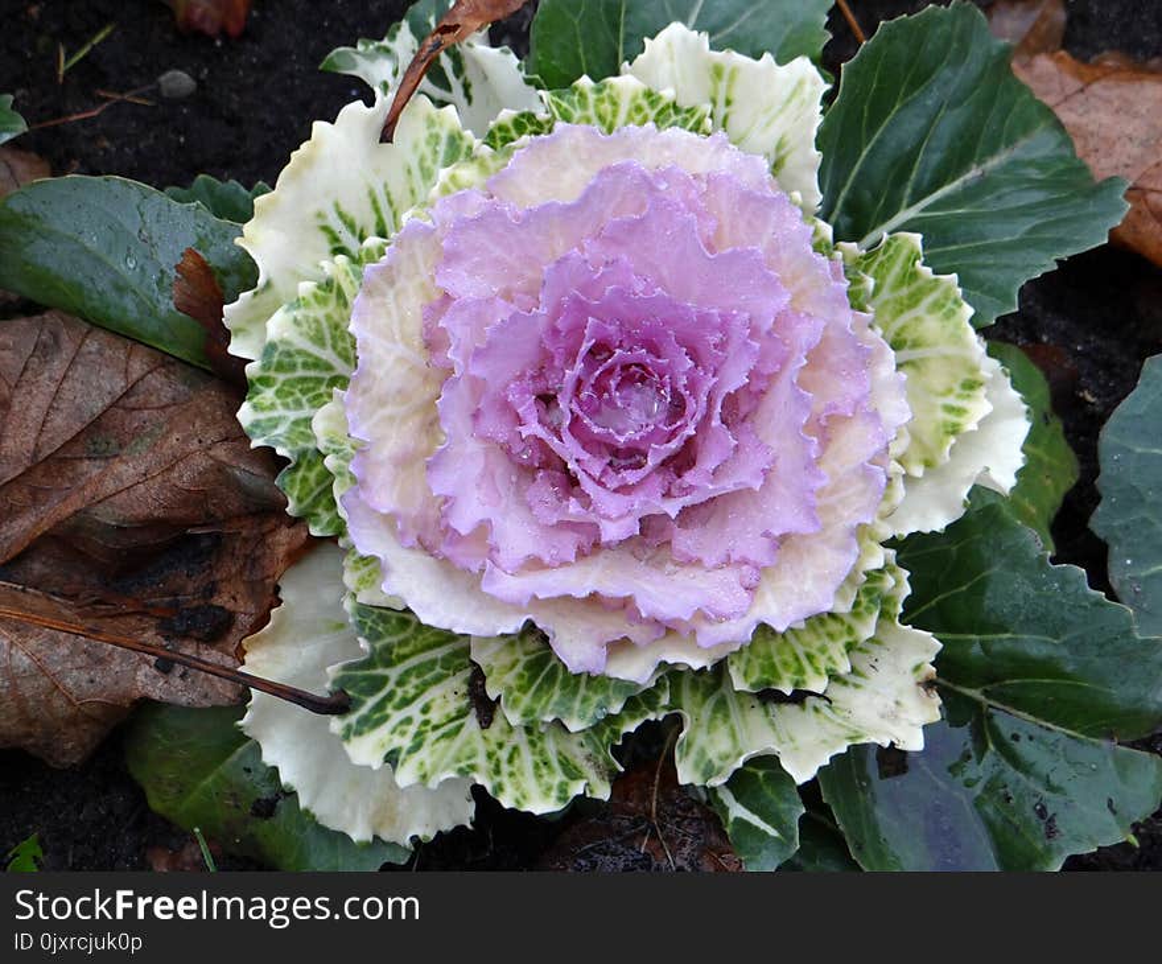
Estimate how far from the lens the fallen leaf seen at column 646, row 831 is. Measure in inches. 30.2 in
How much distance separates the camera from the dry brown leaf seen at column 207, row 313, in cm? 72.8 cm
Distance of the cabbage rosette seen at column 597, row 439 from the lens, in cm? 60.6 cm
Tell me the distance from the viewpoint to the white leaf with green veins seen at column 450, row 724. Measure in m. 0.659 m
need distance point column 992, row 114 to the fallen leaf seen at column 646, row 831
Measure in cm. 30.4 cm
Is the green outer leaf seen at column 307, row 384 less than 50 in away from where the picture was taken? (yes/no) yes
